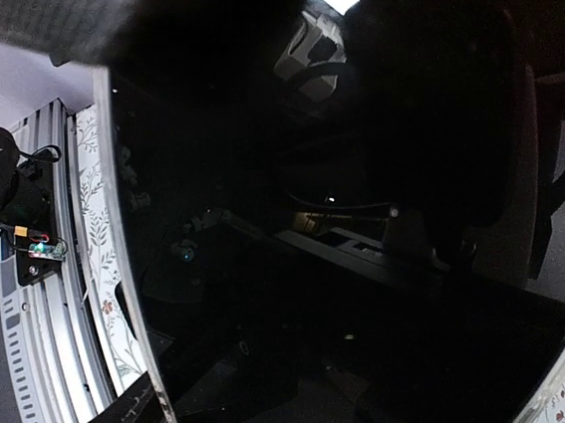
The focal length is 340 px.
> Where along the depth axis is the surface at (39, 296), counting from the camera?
12.9 in
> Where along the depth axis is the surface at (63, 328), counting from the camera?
12.2 in
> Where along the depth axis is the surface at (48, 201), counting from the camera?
14.8 in
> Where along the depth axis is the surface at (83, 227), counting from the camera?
14.4 in
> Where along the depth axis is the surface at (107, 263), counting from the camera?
13.5 in
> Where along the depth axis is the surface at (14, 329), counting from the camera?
12.2 in
